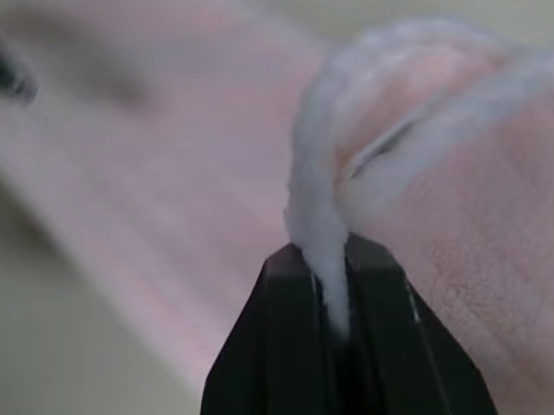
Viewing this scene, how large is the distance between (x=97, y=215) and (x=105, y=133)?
0.034 m

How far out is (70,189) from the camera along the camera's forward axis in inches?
7.31

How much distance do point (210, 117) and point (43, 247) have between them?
7.2 centimetres

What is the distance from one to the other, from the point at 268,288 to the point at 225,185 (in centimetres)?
11.0

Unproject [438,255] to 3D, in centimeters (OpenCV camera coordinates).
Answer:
(3.0, 0.9, 10.1)

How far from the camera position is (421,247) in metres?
0.103

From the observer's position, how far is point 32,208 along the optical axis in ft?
0.601

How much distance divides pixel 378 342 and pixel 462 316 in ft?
0.123

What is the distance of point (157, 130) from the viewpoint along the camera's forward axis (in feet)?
0.640

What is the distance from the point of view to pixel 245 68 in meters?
0.202

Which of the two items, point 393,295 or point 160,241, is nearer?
point 393,295

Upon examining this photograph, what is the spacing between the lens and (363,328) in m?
0.066

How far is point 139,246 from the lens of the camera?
0.174 meters

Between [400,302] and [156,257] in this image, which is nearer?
[400,302]

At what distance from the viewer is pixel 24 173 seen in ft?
0.625

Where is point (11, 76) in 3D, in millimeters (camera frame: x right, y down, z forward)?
(-69, -34, 139)

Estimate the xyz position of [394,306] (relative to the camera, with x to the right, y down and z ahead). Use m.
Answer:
(0.015, 0.012, 0.068)

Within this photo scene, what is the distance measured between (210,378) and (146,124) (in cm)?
14.6

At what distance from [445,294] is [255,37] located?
0.470ft

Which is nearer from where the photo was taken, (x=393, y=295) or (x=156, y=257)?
(x=393, y=295)

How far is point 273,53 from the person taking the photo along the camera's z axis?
0.667 ft
